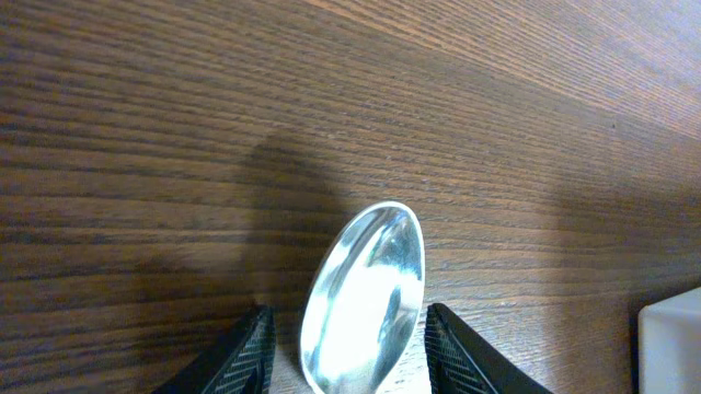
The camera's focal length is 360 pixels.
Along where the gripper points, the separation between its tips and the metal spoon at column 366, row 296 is 6 mm.
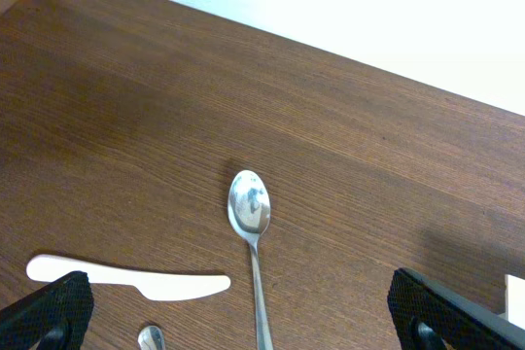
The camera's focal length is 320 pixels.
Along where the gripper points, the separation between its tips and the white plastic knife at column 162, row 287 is 132 mm.
